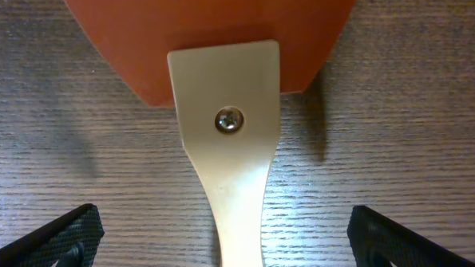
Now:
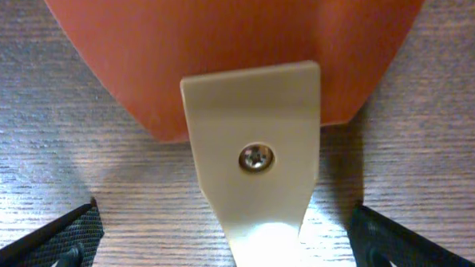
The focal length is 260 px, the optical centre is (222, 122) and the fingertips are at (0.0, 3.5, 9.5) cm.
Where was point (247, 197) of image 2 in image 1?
[223, 154]
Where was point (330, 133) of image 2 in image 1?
[292, 105]
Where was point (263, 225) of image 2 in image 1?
[236, 177]
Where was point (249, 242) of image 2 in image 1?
[225, 194]
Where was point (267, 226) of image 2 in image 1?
[239, 179]
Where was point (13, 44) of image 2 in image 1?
[20, 21]
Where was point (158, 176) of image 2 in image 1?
[147, 142]
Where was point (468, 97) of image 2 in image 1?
[400, 76]
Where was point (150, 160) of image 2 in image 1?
[140, 128]
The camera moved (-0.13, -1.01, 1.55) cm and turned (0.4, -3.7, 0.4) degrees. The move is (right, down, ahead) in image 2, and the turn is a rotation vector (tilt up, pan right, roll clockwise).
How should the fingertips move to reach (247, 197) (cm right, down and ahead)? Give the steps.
In image 1: (223, 154)
Lens distortion: small
Without the rotation = (223, 154) rotated by (-0.4, 3.7, -0.4) degrees = (240, 156)
Shift in y = 156 − 197 = -41 px
Pixels from centre = 156 − 122 = 34 px
Depth = (focal length × move down − pixels from centre × move ahead) / shift = (260 × (-1.01) − 34 × 1.55) / (-41) = (-262.6 − 52.7) / (-41) = -315.3 / (-41) = 7.7 cm
Right of the camera = (x − centre x) × depth / focal length = (247 − 222) × 7.7 / 260 = 0.7 cm
Down from the camera = (y − centre y) × depth / focal length = (197 − 122) × 7.7 / 260 = 2.2 cm
From the fingertips = (right, down, depth) − fingertips = (0.7, 2.2, 7.7) − (0.0, 3.5, 9.5) = (0.7, -1.3, -1.8) cm
Between the fingers? no
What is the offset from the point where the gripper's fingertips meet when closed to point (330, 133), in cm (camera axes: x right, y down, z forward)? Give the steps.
In image 1: (292, 105)
Lens distortion: small
Without the rotation = (292, 105) rotated by (-0.4, 3.7, -0.4) degrees = (310, 106)
Shift in y = 106 − 133 = -27 px
Pixels from centre = 106 − 122 = -16 px
Depth = (focal length × move down − pixels from centre × move ahead) / shift = (260 × (-1.01) − (-16) × 1.55) / (-27) = (-262.6 − (-24.8)) / (-27) = -237.8 / (-27) = 8.8 cm
Right of the camera = (x − centre x) × depth / focal length = (330 − 222) × 8.8 / 260 = 3.7 cm
Down from the camera = (y − centre y) × depth / focal length = (133 − 122) × 8.8 / 260 = 0.4 cm
From the fingertips = (right, down, depth) − fingertips = (3.7, 0.4, 8.8) − (0.0, 3.5, 9.5) = (3.7, -3.1, -0.7) cm
Between the fingers? no
